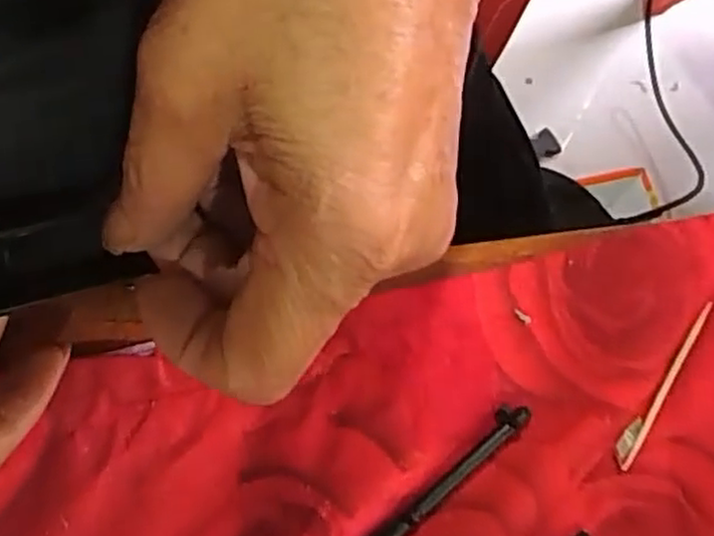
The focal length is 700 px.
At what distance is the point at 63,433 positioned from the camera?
0.216 metres

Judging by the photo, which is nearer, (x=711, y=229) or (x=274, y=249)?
(x=274, y=249)

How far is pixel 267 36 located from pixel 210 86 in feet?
0.054

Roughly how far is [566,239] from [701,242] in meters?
0.044

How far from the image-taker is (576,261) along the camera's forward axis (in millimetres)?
252

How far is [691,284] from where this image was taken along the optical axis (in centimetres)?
25.6

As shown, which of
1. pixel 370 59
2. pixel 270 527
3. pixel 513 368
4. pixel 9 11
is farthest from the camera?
pixel 513 368

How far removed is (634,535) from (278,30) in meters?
0.194

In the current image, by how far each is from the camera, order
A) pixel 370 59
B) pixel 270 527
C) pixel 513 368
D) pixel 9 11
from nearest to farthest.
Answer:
pixel 370 59 < pixel 9 11 < pixel 270 527 < pixel 513 368

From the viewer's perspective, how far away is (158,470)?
8.76 inches

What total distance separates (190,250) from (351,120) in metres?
0.072

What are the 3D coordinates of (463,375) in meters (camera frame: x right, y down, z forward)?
(0.033, 0.034, 0.239)

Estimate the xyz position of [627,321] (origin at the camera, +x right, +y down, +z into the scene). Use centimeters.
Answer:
(8.7, 1.7, 24.9)

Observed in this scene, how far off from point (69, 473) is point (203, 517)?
44 mm

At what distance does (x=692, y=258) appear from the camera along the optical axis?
0.841 ft

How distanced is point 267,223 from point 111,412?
114 mm

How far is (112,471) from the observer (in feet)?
0.719

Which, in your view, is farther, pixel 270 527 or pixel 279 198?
pixel 270 527

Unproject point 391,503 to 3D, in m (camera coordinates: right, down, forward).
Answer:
(0.009, 0.072, 0.227)

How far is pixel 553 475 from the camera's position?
0.766 ft

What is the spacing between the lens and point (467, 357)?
240 millimetres

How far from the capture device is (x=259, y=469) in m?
0.225

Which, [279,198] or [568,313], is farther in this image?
[568,313]
